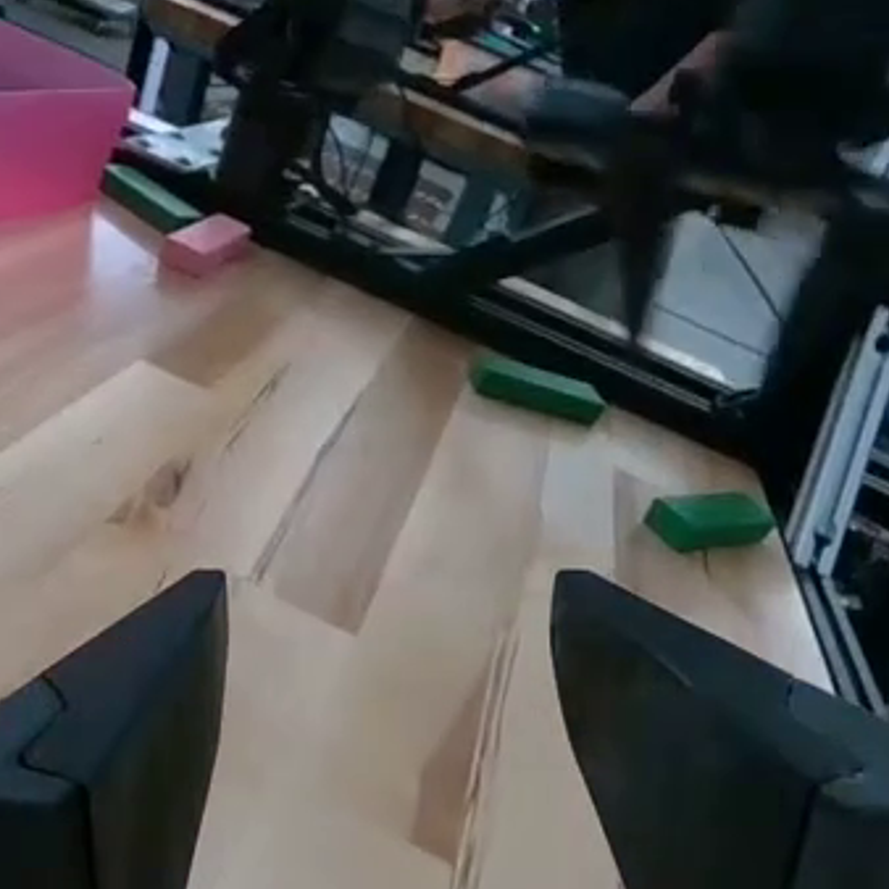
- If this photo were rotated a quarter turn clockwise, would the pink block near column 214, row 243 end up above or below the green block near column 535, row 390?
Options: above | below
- above
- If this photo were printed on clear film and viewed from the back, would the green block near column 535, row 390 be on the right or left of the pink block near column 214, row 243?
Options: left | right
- left
